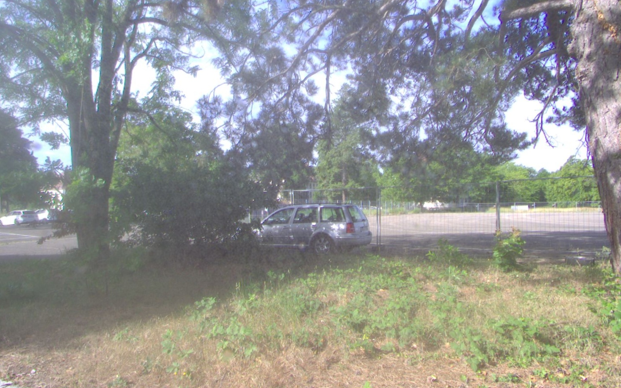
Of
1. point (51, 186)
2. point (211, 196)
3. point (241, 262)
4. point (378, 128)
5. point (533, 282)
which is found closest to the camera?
point (51, 186)

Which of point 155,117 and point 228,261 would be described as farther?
point 155,117

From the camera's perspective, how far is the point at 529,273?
7709mm

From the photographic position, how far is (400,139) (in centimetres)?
1202

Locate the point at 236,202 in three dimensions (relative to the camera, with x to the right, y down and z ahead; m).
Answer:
(-1.46, 0.15, 8.04)

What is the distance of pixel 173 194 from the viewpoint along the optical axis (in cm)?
762

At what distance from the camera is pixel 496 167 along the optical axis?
12.5 metres

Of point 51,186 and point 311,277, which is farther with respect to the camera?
point 311,277

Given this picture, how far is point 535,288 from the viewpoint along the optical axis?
6175 millimetres

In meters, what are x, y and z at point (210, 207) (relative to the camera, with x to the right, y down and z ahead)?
(-1.97, 0.25, 8.04)

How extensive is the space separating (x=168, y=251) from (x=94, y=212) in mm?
3582

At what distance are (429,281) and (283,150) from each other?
495 centimetres

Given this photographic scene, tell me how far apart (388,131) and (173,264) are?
332 inches

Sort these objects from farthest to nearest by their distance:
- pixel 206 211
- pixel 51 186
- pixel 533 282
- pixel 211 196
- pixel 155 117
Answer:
pixel 155 117
pixel 211 196
pixel 206 211
pixel 533 282
pixel 51 186

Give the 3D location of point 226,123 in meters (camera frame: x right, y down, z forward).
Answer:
(-1.66, -1.33, 8.07)

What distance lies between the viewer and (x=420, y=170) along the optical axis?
39.8 ft

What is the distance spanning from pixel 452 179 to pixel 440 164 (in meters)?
0.56

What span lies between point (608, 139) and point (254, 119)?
6721 mm

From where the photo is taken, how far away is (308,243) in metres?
11.5

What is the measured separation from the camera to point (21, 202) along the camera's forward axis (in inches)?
218

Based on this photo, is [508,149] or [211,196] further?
[508,149]

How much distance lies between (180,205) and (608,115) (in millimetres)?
7054

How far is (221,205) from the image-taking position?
804 cm
